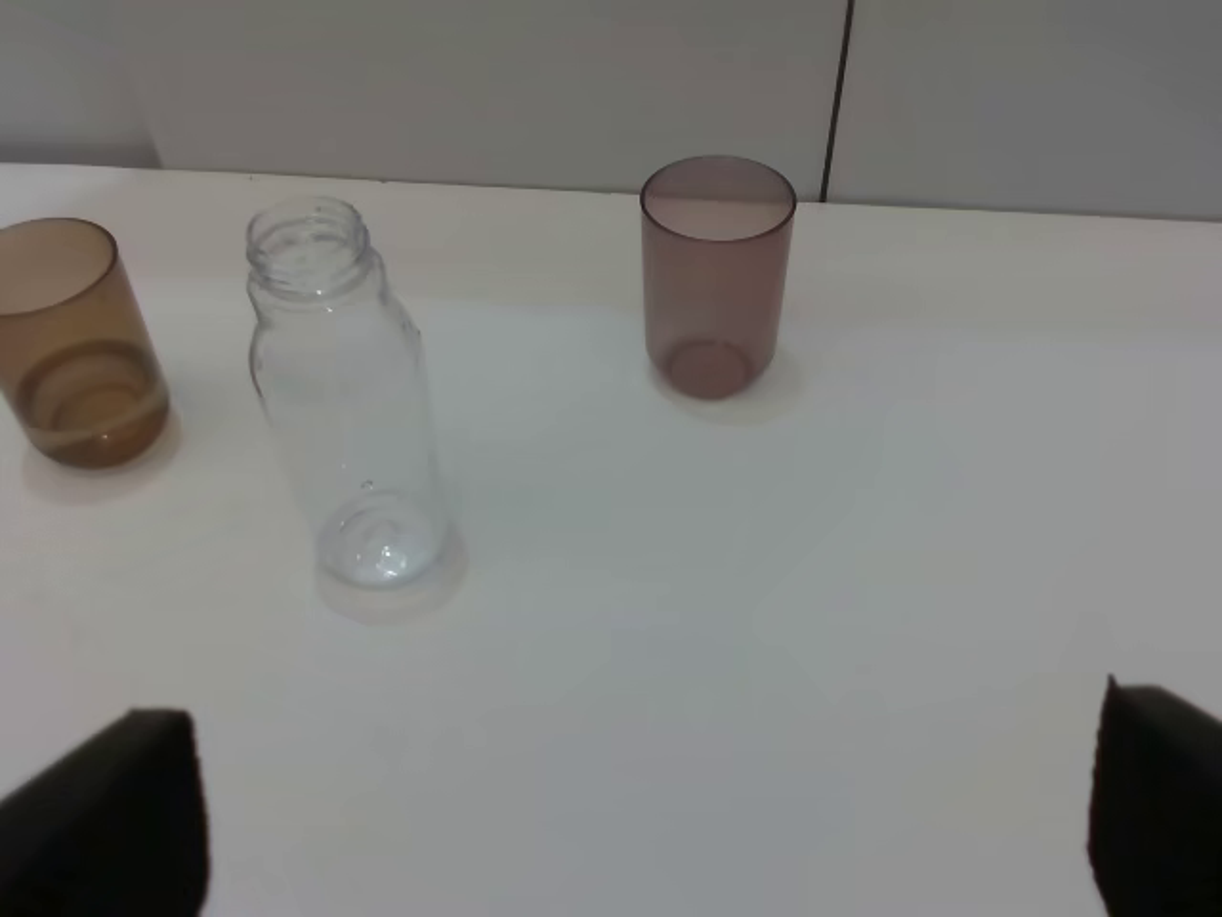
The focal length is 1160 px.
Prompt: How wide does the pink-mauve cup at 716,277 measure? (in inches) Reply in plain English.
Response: About 2.5 inches across.

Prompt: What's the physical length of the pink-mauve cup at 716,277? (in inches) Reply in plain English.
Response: My estimate is 4.4 inches.

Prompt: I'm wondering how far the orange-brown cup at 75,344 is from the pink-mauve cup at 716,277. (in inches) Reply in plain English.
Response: They're about 10.5 inches apart.

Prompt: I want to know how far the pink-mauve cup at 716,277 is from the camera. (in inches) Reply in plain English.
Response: Estimated at 19.7 inches.

